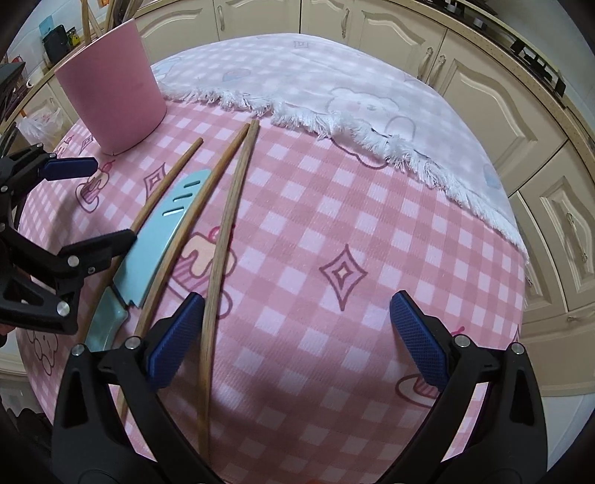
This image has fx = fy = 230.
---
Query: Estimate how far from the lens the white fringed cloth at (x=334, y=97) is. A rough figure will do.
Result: 177 mm or so.
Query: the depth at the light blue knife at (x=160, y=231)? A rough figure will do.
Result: It's about 121 mm away.
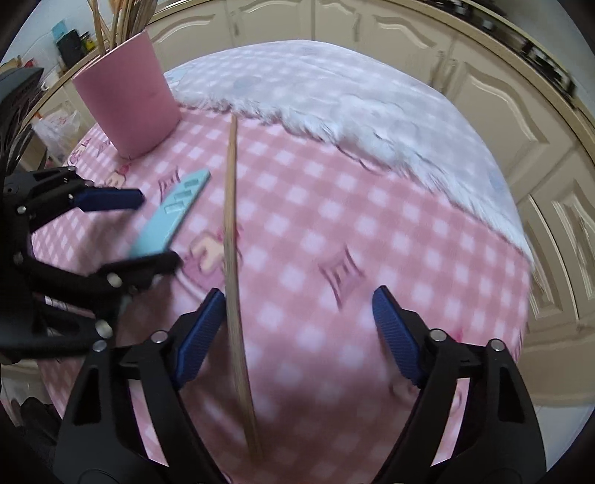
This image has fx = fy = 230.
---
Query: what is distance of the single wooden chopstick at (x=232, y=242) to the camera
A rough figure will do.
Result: About 134 mm.
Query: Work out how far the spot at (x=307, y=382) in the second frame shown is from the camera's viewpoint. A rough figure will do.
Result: The spot at (x=307, y=382) in the second frame shown sits about 100 mm away.
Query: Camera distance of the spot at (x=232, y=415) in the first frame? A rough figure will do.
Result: 86 mm, roughly.
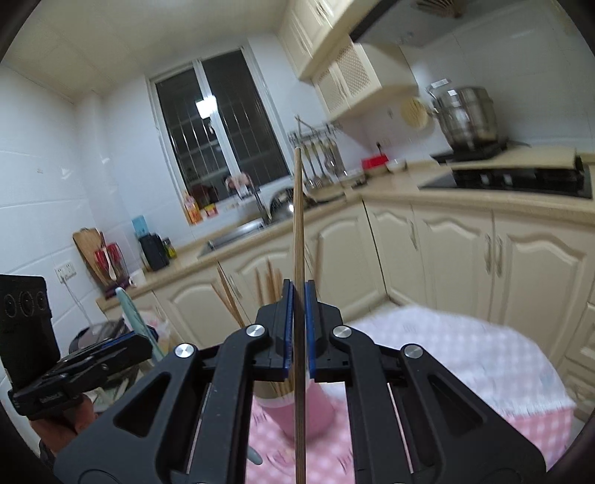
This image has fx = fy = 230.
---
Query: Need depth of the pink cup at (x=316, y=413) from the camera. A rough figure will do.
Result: It's about 216 mm away.
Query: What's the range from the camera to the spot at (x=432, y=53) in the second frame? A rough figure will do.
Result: Maybe 435 mm.
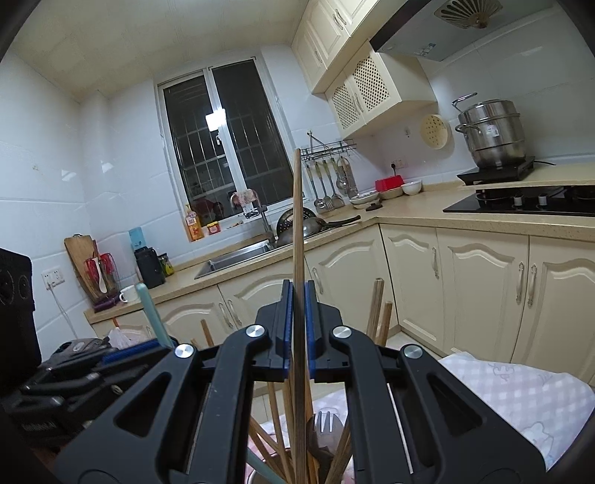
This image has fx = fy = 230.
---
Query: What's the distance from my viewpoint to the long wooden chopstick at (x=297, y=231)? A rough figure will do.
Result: It's 143 mm away.
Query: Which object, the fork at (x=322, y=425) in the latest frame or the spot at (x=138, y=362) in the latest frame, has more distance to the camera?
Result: The fork at (x=322, y=425) in the latest frame is deeper.
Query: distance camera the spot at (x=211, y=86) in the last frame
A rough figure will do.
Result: Roughly 1500 mm from the viewpoint.
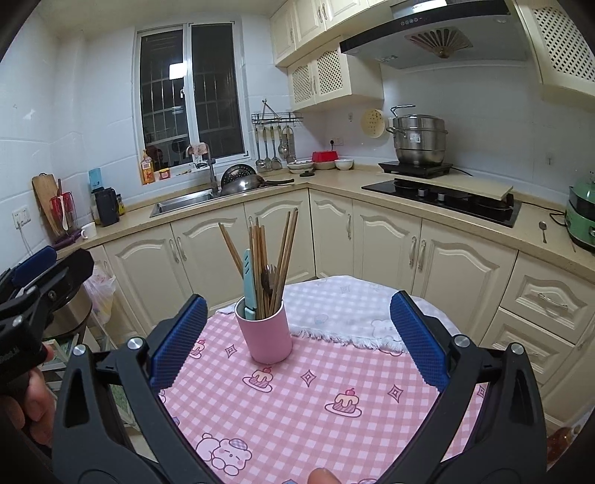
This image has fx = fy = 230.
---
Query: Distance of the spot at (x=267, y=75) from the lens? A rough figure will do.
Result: That's 1619 mm.
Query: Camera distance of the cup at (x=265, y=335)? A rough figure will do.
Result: Somewhere near 328 mm.
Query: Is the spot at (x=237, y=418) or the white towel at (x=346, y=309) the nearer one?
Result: The spot at (x=237, y=418) sits closer.
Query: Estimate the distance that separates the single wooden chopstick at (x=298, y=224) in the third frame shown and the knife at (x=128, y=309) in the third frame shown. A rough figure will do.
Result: Roughly 138 mm in a straight line.
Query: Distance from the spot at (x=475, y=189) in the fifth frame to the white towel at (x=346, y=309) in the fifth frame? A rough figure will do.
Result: I'd say 698 mm.
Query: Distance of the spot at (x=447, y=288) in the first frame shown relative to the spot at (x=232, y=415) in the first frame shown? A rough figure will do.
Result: Straight line: 142 mm.
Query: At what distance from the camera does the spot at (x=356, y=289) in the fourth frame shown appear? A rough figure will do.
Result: Its depth is about 1156 mm.
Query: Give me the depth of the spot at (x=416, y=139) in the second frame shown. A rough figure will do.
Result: 164 mm, roughly.
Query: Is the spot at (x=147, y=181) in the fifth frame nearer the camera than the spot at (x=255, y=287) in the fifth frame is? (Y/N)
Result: N
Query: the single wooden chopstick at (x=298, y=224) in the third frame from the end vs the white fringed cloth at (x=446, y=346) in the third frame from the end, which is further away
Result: The white fringed cloth is deeper.
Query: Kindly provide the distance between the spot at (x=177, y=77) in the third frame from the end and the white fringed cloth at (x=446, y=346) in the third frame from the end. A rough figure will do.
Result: Somewhere around 2279 mm.
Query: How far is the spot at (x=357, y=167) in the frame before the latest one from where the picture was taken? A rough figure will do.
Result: It's roughly 1739 mm from the lens.
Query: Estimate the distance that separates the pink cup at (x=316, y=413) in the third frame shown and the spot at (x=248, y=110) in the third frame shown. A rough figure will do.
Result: Estimated: 1913 mm.
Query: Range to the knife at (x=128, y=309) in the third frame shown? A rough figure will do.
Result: 123 mm, roughly.
